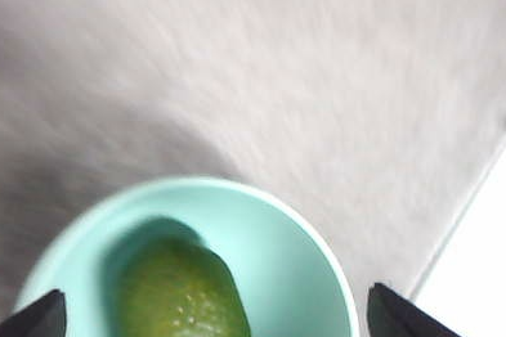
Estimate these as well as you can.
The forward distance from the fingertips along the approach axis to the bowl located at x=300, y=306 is 92 mm.
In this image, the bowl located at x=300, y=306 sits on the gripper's right.
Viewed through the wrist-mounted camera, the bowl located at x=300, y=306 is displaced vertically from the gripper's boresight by 64 mm down.
